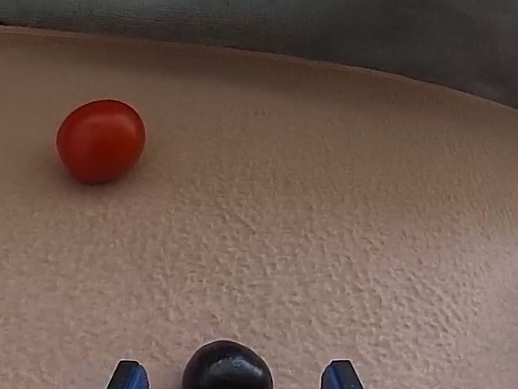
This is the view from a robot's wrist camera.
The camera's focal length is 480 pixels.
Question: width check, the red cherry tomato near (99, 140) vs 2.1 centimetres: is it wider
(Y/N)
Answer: Y

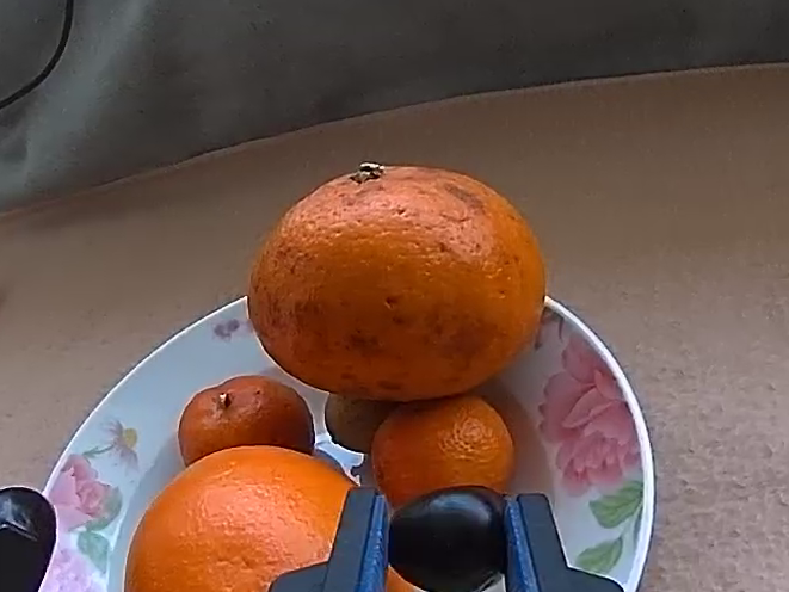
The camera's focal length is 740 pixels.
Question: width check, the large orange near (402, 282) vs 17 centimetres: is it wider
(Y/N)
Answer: N

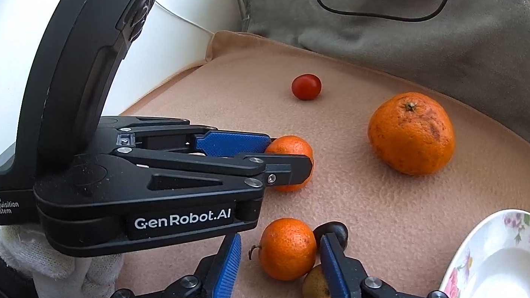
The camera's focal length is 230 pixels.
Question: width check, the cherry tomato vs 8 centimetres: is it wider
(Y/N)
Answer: N

